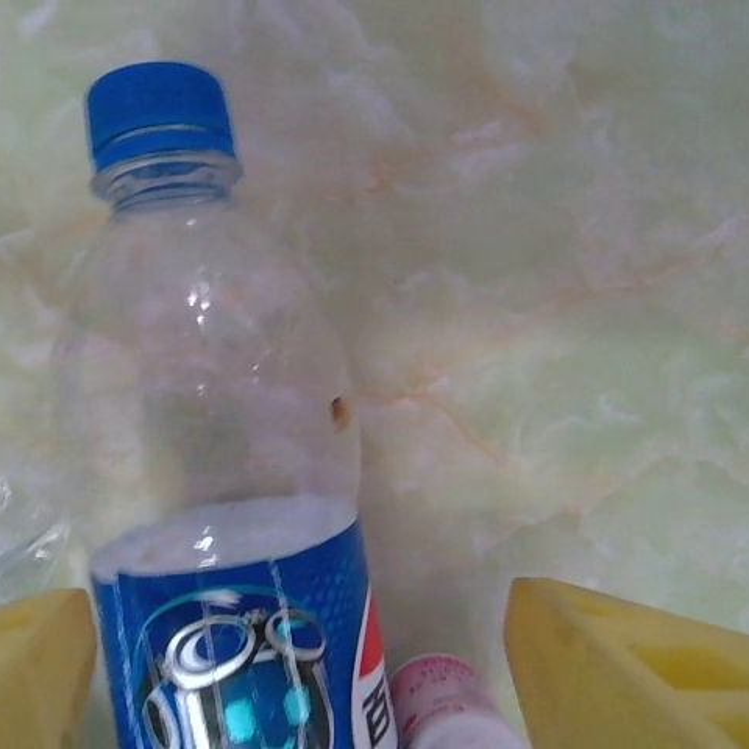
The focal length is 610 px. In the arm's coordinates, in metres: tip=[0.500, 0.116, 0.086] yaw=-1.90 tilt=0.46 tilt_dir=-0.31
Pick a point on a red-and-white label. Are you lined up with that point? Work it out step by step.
Red-and-white label: at (372, 718)
Spot straight below the gripper: (300, 584)
Gap right in the picture ≈ 0.013 m
Gap up in the picture ≈ -0.029 m
Picture right, in the arm's axes = (cos(yaw), sin(yaw)) = (cos(-1.90), sin(-1.90)) = (-0.323, -0.946)
Picture up, in the arm's axes = (-sin(yaw), cos(yaw)) = (0.946, -0.323)
Move = gap right · picture right + gap up · picture up = 0.013 · (-0.323, -0.946) + (-0.029) · (0.946, -0.323) = (-0.032, -0.003) m
Goal = tip + move = (0.500, 0.116) + (-0.032, -0.003) = (0.468, 0.113) m
Length of the move = √((-0.032)² + (-0.003)²) = 0.032 m
Lined up (within 0.02 m)? 0.032 ≥ 0.02, so no
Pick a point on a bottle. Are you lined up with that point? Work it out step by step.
Bottle: at (202, 670)
Spot straight below the gripper: (300, 584)
Gap right in the picture ≈ -0.017 m
Gap up in the picture ≈ -0.013 m
Picture right, in the arm's axes = (cos(yaw), sin(yaw)) = (cos(-1.90), sin(-1.90)) = (-0.323, -0.946)
Picture up, in the arm's axes = (-sin(yaw), cos(yaw)) = (0.946, -0.323)
Move = gap right · picture right + gap up · picture up = -0.017 · (-0.323, -0.946) + (-0.013) · (0.946, -0.323) = (-0.007, 0.020) m
Goal = tip + move = (0.500, 0.116) + (-0.007, 0.020) = (0.493, 0.136) m
Length of the move = √((-0.007)² + 0.020²) = 0.021 m
Lined up (within 0.02 m)? 0.021 ≥ 0.02, so no
